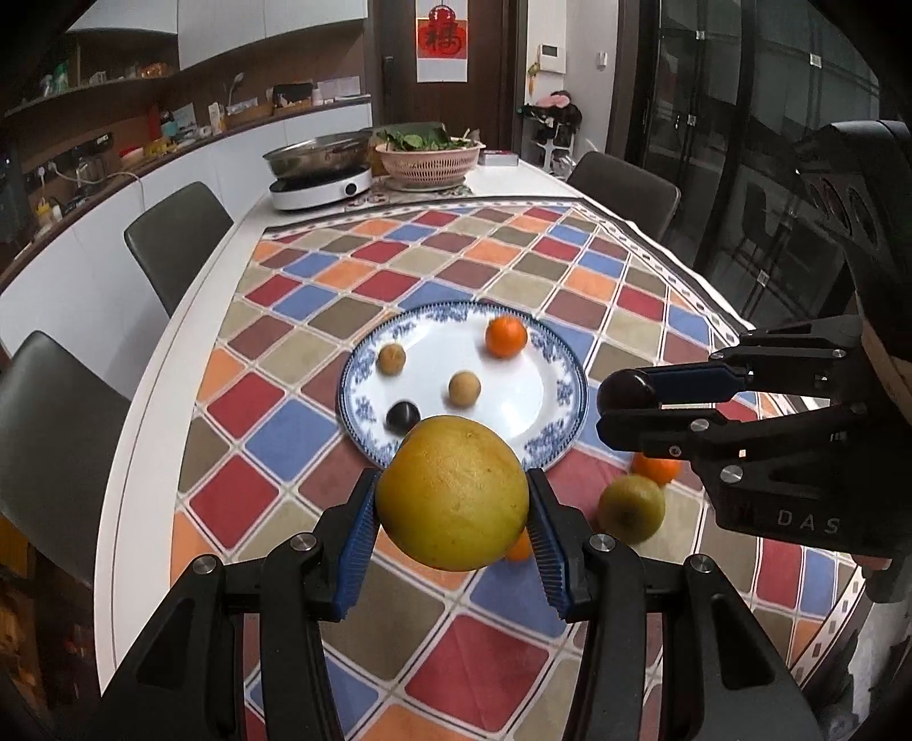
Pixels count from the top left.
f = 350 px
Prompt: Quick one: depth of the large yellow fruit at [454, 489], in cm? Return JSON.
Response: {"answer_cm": 9.0}

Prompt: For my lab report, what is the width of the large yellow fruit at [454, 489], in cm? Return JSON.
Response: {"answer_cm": 4.3}

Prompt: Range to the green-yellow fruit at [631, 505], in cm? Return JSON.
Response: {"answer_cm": 19.5}

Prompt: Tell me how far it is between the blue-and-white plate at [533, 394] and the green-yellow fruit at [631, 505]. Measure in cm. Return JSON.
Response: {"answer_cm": 13.9}

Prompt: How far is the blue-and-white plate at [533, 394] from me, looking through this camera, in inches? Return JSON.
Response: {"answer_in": 12.1}

